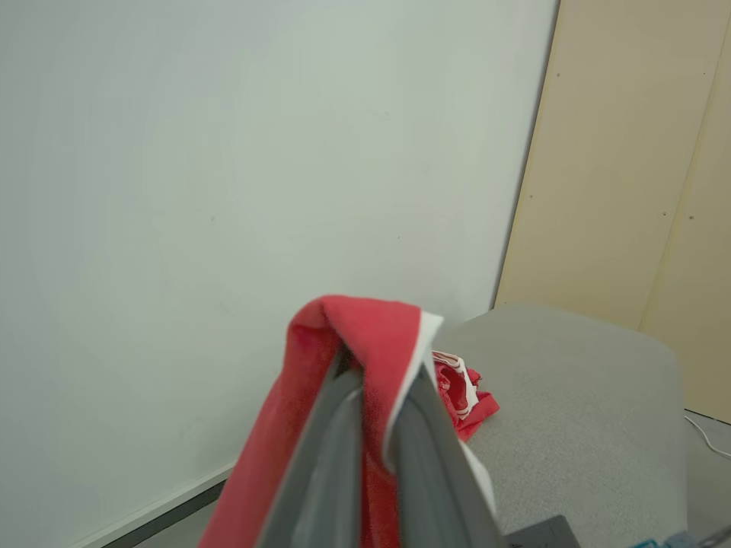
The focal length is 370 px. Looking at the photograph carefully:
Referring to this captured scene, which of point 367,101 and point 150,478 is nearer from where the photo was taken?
point 150,478

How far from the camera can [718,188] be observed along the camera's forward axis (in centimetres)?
112.8

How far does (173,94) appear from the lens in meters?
0.55

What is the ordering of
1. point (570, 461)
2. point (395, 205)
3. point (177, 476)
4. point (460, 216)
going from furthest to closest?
1. point (460, 216)
2. point (395, 205)
3. point (177, 476)
4. point (570, 461)

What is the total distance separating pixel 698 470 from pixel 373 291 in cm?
107.2

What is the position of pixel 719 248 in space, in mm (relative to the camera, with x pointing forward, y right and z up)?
(1145, 1139, 83)

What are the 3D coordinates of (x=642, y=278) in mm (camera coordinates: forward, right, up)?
(1278, 976, -14)

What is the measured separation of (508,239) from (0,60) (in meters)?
1.58

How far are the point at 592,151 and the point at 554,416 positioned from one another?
1.12 metres

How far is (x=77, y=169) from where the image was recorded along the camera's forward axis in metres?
0.48

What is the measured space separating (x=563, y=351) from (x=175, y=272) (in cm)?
82.3

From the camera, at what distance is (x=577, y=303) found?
4.628 feet

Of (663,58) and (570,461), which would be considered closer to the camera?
(570,461)

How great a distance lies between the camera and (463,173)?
1.22 m

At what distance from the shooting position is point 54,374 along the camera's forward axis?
1.638 ft

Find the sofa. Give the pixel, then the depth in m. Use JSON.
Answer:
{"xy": [579, 396], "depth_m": 0.649}

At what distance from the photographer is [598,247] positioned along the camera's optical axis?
4.423 feet

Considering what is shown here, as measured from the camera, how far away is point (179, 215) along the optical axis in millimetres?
589

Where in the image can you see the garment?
(351, 336)
